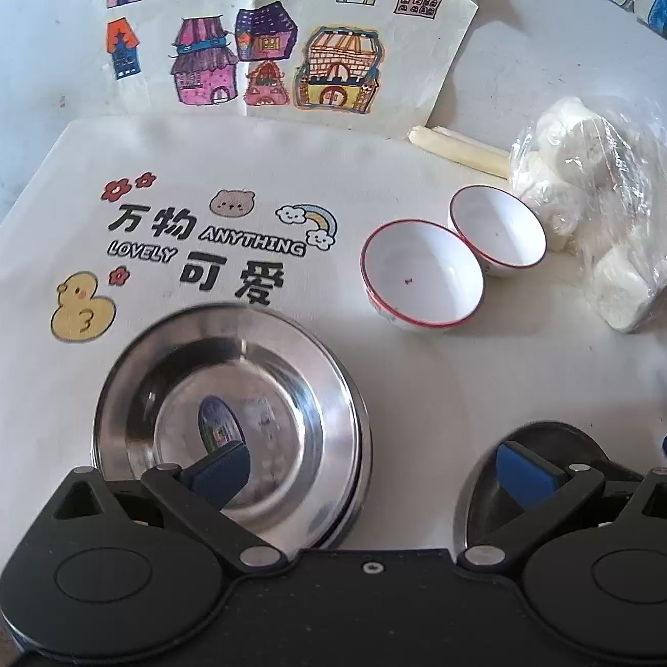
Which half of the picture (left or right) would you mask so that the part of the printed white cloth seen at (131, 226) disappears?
left

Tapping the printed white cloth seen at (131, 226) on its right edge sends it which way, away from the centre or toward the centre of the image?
away from the centre

